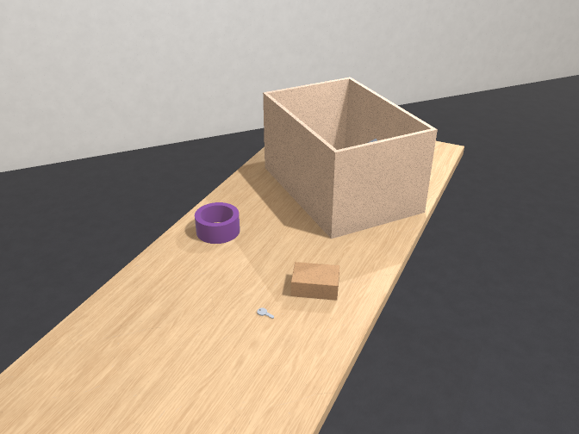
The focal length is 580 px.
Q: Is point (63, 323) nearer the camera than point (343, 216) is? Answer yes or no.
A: yes
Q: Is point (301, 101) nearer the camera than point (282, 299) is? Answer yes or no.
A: no
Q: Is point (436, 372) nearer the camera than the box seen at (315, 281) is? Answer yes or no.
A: no
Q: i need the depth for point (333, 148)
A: The camera's distance to point (333, 148) comes out to 1.23 m.
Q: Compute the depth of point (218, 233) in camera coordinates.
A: The camera sees point (218, 233) at a depth of 1.31 m.
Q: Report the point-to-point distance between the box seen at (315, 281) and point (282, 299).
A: The actual distance between the box seen at (315, 281) and point (282, 299) is close to 0.08 m.
